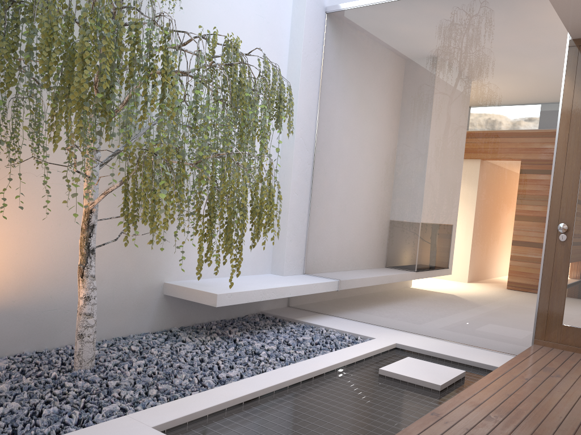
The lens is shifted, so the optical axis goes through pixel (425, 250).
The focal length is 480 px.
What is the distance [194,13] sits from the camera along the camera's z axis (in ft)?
13.0

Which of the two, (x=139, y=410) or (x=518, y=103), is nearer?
(x=139, y=410)

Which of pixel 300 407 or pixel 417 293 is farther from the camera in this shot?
pixel 417 293

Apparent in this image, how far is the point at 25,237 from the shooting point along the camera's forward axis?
3142 millimetres

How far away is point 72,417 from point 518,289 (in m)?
3.05

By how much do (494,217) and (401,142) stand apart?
47.9 inches

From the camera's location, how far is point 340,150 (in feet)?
16.2

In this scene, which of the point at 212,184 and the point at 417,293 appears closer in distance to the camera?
the point at 212,184

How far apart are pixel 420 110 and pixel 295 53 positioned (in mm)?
1498

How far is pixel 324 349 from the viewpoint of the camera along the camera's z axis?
389 cm

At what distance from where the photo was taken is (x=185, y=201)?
8.78 ft

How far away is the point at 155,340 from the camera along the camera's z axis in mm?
3692

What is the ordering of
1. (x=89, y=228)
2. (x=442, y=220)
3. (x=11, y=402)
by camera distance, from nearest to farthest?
(x=11, y=402) → (x=89, y=228) → (x=442, y=220)

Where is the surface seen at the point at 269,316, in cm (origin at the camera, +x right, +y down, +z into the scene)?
(-156, 67, 481)

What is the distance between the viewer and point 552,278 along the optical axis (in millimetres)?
3864

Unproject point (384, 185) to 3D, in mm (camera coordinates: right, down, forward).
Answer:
(-407, -629, 4667)

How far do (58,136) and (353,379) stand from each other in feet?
7.10

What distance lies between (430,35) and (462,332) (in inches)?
108

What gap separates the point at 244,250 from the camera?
185 inches

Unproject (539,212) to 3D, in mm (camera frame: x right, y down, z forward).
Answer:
(934, -305, 3918)

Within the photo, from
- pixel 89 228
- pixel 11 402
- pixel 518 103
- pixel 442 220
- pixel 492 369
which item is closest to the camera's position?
pixel 11 402

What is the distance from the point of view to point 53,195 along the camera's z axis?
10.7 feet

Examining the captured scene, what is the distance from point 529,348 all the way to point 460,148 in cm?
183
